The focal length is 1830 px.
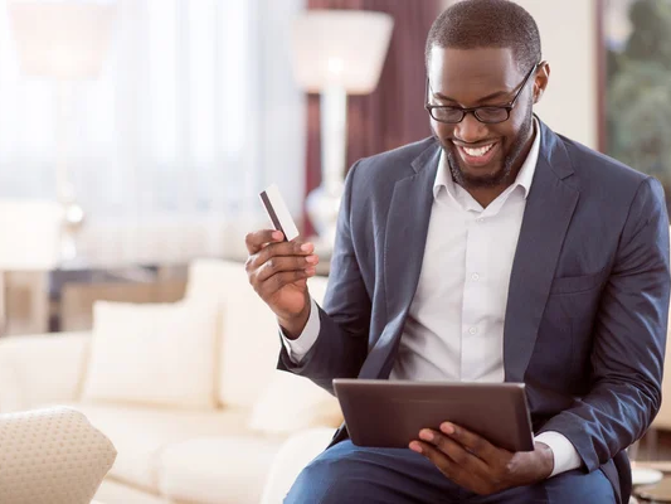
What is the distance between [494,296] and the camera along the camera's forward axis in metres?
3.15

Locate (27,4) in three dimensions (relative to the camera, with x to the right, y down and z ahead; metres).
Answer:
(-1.16, -0.93, 6.86)

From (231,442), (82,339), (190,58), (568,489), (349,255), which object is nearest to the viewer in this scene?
(568,489)

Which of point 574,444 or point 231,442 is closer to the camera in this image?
point 574,444

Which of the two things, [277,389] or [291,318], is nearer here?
[291,318]

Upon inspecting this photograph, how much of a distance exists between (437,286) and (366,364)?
20cm

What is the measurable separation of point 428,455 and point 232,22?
5813mm

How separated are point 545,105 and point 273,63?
127 cm

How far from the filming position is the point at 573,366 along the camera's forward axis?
10.2ft

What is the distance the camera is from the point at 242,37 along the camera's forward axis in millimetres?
8369

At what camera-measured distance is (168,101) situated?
8.11 m

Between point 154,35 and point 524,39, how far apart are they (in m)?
5.08

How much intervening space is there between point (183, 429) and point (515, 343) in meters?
2.53

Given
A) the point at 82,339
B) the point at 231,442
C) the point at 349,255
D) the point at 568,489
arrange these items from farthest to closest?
the point at 82,339 → the point at 231,442 → the point at 349,255 → the point at 568,489

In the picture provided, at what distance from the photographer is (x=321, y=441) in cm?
395

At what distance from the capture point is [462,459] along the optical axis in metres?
2.66

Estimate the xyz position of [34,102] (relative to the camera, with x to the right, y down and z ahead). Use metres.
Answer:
(-1.26, -0.62, 7.64)

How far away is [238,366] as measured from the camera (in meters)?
5.76

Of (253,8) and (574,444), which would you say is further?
(253,8)

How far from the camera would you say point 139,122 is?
315 inches

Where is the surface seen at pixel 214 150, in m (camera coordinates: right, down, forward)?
(-0.55, -0.46, 8.28)

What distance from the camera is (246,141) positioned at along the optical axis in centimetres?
842

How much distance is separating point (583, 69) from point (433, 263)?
5269mm
